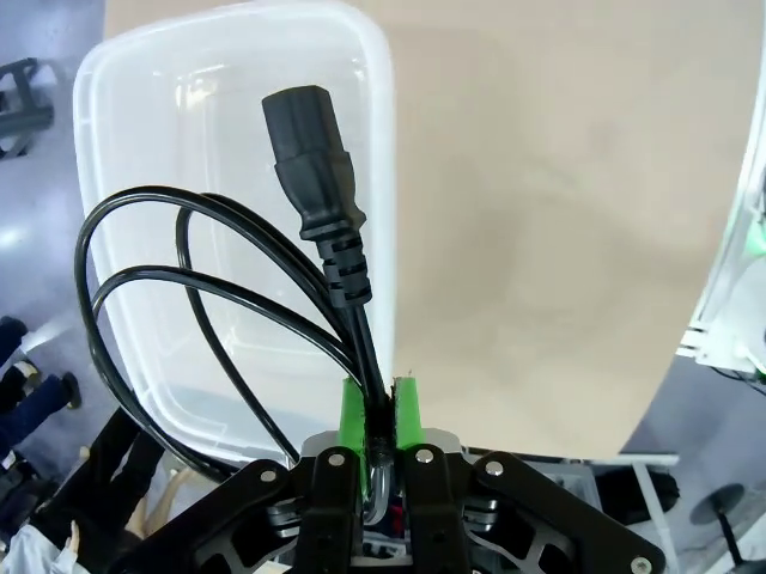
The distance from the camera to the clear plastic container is 30 cm.
